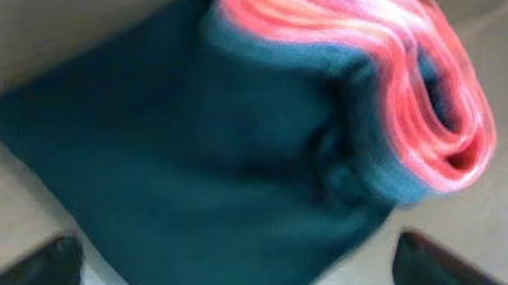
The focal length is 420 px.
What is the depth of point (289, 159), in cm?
25.6
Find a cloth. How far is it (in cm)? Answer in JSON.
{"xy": [220, 136], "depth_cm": 25.0}
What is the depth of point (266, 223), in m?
0.244
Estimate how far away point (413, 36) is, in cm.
21.3
